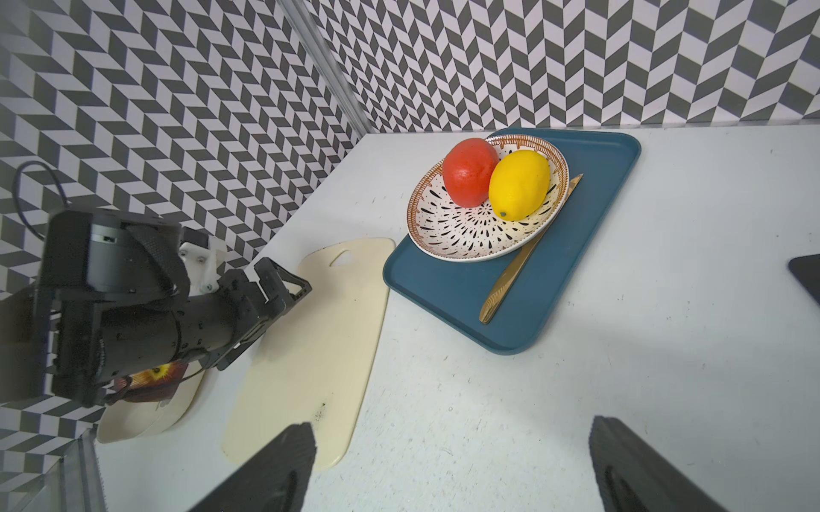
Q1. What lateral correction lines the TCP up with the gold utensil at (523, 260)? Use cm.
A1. 10.9 cm to the right

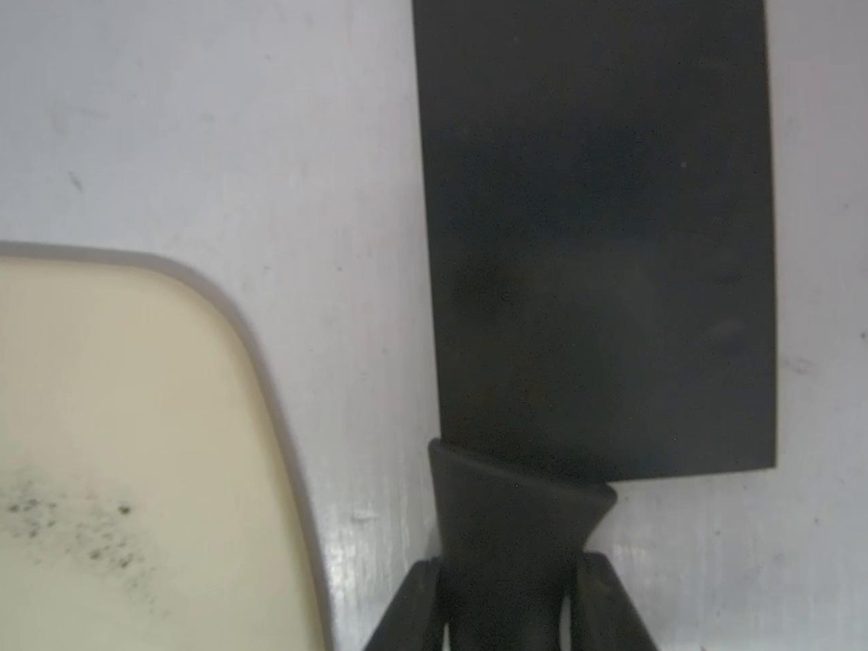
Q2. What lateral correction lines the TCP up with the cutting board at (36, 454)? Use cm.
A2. 8.8 cm to the left

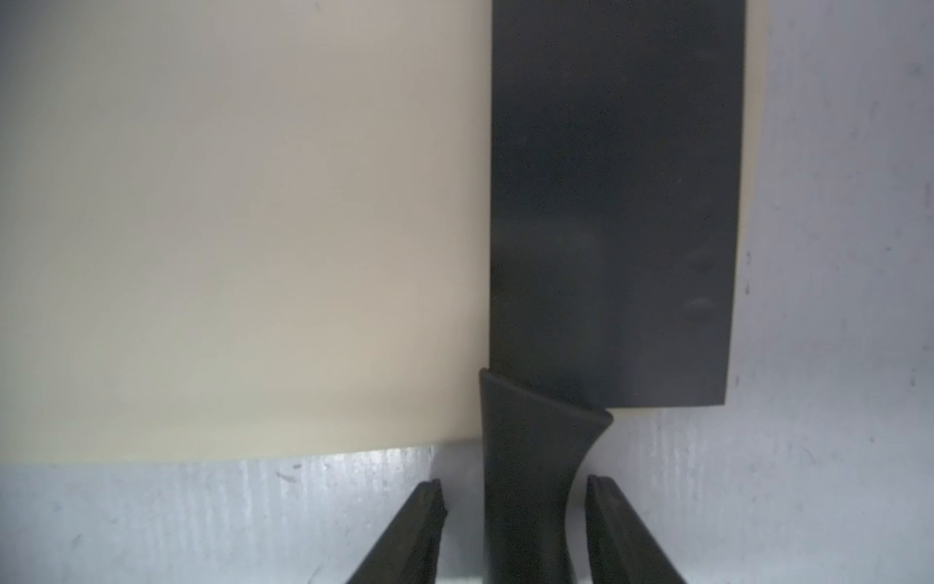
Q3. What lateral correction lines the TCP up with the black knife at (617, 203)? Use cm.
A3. 3.4 cm to the right

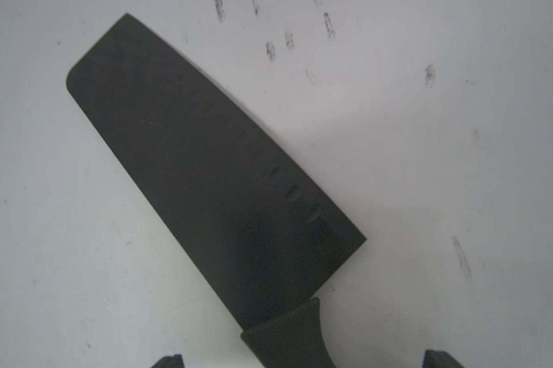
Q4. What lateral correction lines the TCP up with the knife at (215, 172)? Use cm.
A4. 3.2 cm to the left

